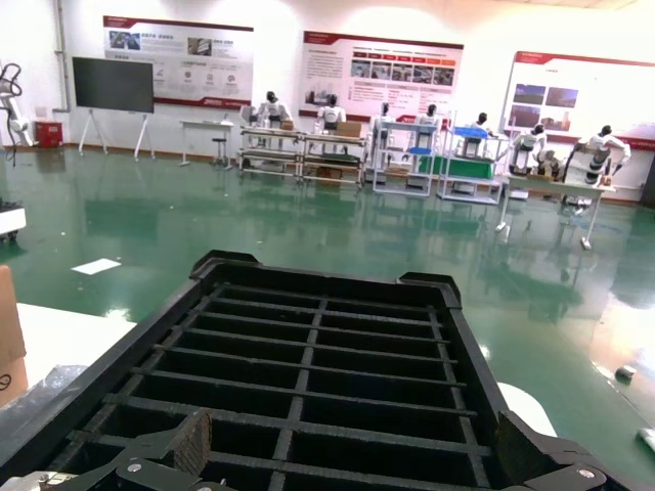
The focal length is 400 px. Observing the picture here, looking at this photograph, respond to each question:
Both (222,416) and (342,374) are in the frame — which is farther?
(342,374)

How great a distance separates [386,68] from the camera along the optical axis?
6.211m

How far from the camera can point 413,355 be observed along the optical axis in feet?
1.456

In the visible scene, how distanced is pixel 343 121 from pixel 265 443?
6.064 m

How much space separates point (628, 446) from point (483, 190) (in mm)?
5203

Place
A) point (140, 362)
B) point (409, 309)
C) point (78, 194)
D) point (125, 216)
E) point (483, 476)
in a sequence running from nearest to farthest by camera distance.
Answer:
point (483, 476)
point (140, 362)
point (409, 309)
point (125, 216)
point (78, 194)

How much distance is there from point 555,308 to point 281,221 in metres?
2.653

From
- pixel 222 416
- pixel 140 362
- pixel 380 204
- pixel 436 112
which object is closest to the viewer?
pixel 222 416

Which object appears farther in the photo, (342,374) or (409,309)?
(409,309)

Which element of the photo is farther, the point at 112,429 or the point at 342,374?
the point at 342,374

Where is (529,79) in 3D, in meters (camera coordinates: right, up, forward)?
(3.013, 2.546, 5.986)

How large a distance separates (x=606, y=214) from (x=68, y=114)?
9035 millimetres

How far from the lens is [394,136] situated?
238.53 inches

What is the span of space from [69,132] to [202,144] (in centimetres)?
225.7

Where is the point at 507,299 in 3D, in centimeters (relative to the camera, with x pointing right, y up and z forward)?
(135.0, -39.0, 304.0)

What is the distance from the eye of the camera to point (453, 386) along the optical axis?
37.1 cm

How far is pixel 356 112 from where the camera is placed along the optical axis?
21.085ft

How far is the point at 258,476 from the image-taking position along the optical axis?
0.880 feet

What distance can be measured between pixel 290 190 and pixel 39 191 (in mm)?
2970

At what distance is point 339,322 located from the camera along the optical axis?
0.486 meters

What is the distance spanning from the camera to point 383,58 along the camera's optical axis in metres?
6.189

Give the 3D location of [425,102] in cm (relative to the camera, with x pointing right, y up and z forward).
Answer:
(149.5, 227.5, 625.6)

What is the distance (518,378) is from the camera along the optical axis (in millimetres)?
2089
